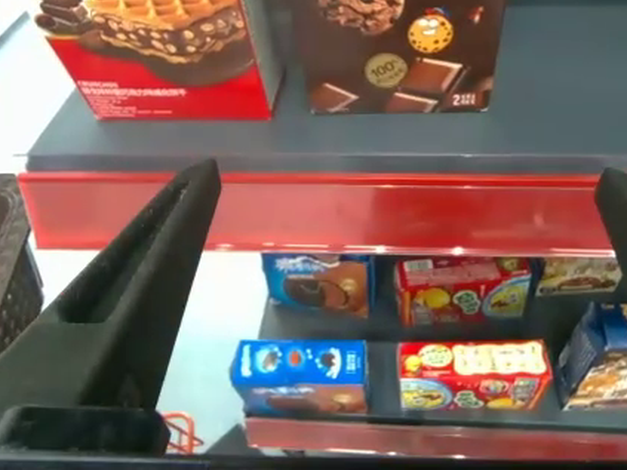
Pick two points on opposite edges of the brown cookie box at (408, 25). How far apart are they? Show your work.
Real span ≈ 8.5 cm
Opposite edges: (291, 25), (501, 25)
Span in pixels = 501 − 291 = 210 px
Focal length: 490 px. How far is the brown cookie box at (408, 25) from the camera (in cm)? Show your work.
Distance from the camera = focal length × real span / span in pixels = 490 × 8.5 / 210 = 19.8 cm
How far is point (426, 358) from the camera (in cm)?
45.8
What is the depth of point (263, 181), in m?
0.207
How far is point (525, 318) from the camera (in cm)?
54.5
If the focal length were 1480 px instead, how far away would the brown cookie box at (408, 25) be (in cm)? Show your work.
Distance from the camera = focal length × real span / span in pixels = 1480 × 8.5 / 210 = 59.9 cm
